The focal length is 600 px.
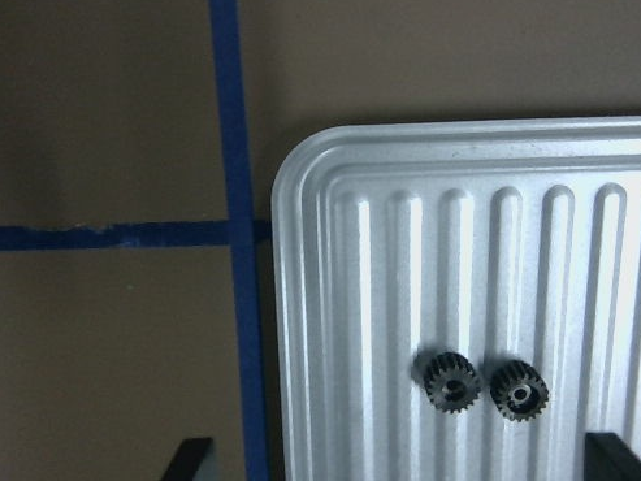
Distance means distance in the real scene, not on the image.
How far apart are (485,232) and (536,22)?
81 mm

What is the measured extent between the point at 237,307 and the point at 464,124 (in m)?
0.117

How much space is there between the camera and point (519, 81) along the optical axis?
0.226m

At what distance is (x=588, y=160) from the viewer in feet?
0.760

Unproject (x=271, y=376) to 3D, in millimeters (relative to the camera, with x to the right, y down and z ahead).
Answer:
(-21, 58, 261)

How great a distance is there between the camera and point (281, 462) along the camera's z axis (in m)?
0.271

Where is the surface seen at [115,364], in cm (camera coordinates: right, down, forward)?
(-8.6, 5.2, 25.9)

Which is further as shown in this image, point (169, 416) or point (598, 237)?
point (169, 416)

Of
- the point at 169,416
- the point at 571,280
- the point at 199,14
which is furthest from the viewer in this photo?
the point at 169,416

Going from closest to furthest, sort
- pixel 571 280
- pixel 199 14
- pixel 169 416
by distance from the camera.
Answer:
1. pixel 199 14
2. pixel 571 280
3. pixel 169 416

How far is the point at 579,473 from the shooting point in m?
0.267

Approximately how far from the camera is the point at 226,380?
0.261 metres

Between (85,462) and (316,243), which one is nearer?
(316,243)

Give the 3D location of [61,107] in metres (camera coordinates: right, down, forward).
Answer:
(-0.097, -0.050, 0.233)

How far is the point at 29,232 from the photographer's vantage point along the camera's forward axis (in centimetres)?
24.5

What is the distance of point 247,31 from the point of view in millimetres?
224

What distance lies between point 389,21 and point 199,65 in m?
0.072

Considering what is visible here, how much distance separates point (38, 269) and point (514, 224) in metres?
0.192

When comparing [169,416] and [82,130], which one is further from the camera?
[169,416]

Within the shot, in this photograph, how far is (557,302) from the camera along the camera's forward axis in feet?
0.811

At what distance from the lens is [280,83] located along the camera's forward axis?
228 millimetres

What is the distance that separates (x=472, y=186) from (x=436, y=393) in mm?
85

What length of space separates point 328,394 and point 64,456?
0.392 ft
